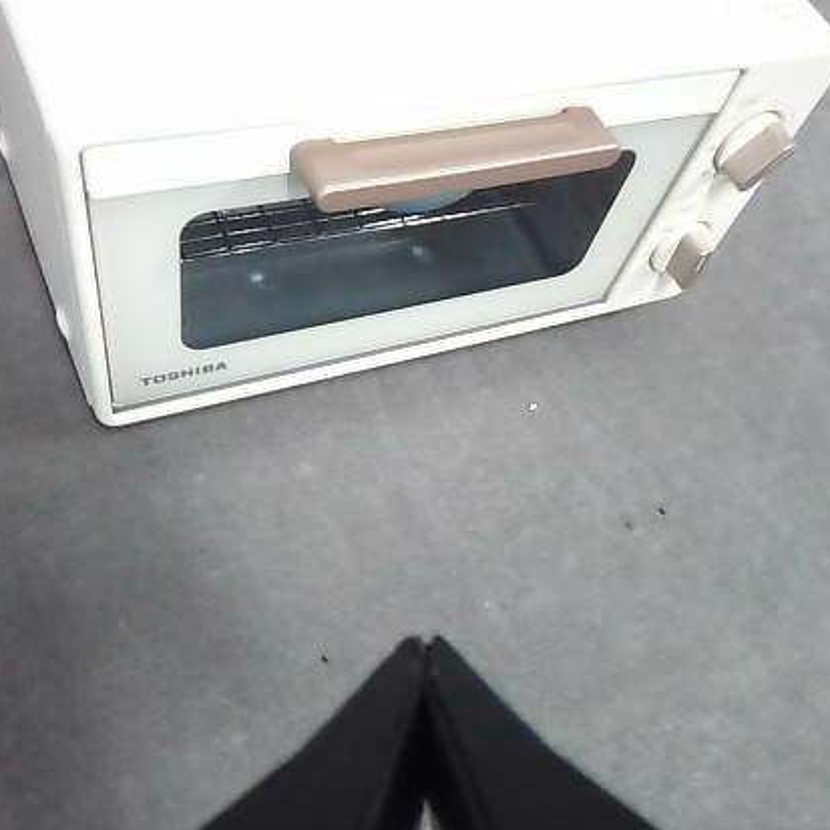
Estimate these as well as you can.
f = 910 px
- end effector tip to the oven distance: 0.252 meters
